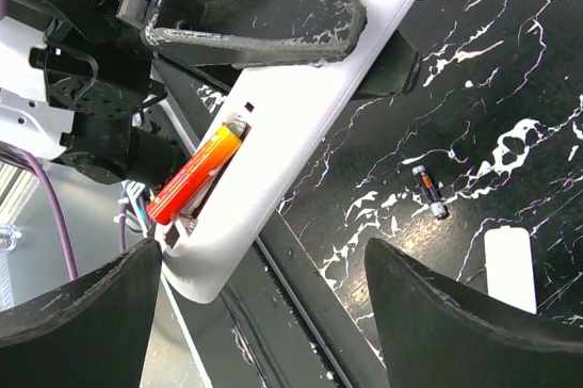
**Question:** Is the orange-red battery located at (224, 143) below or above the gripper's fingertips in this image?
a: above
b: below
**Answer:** a

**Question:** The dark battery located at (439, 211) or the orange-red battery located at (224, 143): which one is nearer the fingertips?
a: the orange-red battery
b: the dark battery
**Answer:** a

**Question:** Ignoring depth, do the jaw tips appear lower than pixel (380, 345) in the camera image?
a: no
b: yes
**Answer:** a

